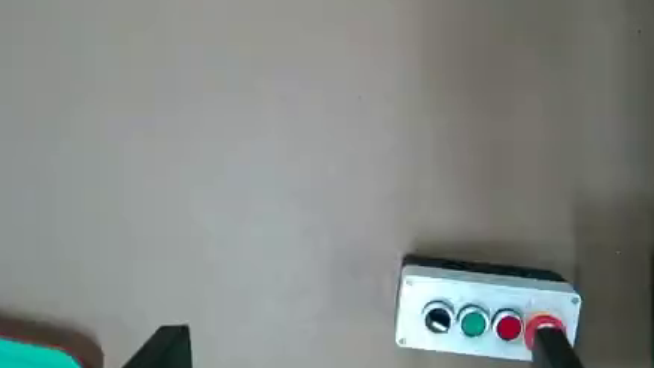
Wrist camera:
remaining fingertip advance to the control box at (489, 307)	14.8 inches
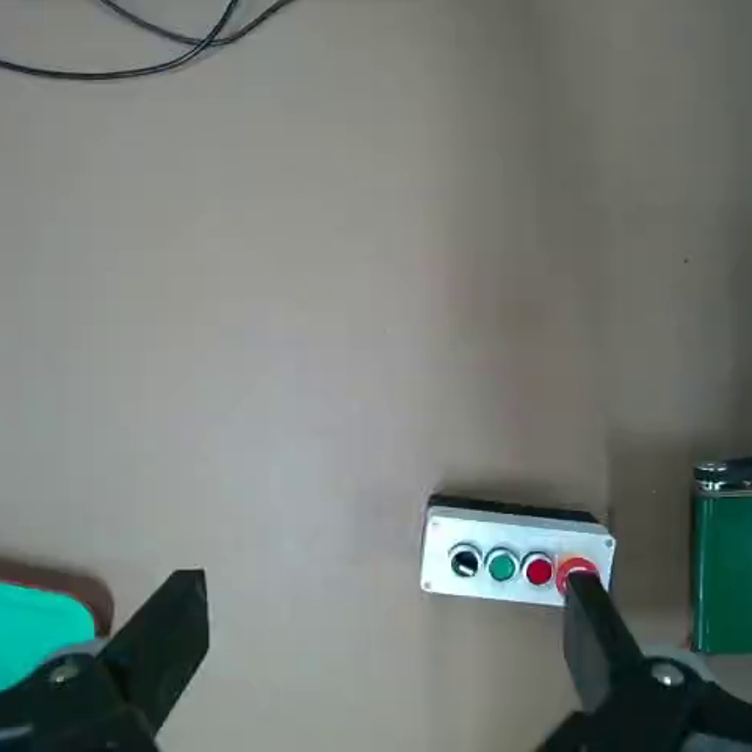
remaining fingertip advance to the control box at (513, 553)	14.5 inches
